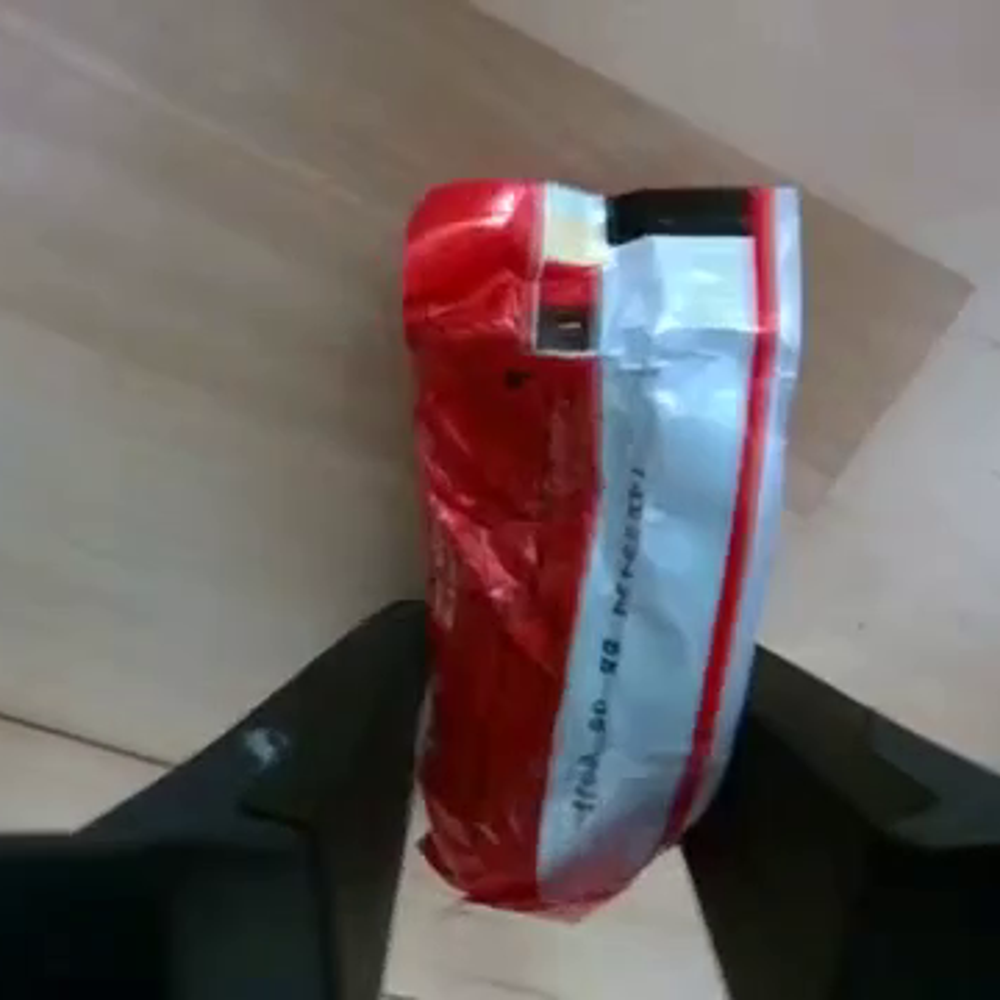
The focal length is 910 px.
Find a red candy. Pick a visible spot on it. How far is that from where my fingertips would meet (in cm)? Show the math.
Where the fingertips would meet: at (552, 649), depth ≈ 10.9 cm
Red candy: at (595, 529), depth ≈ 7.2 cm
Ahead = object depth - fingertip depth = 7.2 - 10.9 = -3.7 cm
Right of the fingertips ≈ 0.0 cm
Down from the fingertips ≈ -1.6 cm
Total distance = √(ahead² + right² + down²) = √((-3.7)² + 0.0² + (-1.6)²) = 4.0 cm
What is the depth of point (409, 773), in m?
0.09
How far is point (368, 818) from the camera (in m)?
0.07
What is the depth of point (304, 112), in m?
0.08
